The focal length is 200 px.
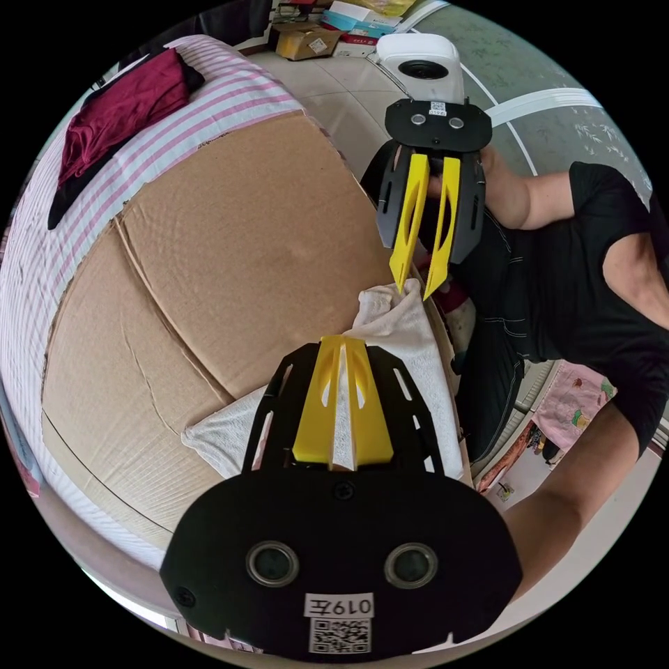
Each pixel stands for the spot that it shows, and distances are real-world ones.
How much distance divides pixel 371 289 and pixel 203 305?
0.256 metres

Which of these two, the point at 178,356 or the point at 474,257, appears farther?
the point at 474,257

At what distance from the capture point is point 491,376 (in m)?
0.721

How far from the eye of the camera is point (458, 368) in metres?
0.962

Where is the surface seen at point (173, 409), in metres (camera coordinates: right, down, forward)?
(-0.289, 0.123, 0.260)

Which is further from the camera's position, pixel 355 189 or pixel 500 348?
pixel 500 348

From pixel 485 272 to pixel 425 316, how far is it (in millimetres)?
532

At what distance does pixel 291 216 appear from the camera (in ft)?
0.834

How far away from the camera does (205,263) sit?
23.0 centimetres

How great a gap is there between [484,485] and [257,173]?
189.7cm

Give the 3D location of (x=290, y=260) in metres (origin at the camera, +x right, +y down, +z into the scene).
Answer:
(-0.069, -0.116, 0.270)

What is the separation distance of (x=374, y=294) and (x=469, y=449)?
3.194 feet

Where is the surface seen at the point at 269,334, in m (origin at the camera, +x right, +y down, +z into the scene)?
(-0.103, -0.007, 0.285)

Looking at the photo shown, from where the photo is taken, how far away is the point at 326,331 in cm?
31.1

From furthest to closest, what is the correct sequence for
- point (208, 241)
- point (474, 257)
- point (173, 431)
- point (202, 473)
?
point (474, 257)
point (202, 473)
point (173, 431)
point (208, 241)

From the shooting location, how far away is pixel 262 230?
0.807 feet

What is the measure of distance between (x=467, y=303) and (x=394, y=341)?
753 mm

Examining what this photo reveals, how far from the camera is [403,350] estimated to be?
1.126 ft

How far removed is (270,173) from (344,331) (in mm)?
283

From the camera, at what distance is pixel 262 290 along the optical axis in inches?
10.52

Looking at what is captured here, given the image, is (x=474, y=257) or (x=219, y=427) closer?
(x=219, y=427)

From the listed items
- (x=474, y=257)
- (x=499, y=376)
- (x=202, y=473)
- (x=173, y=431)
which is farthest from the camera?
(x=499, y=376)

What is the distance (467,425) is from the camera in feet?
2.635
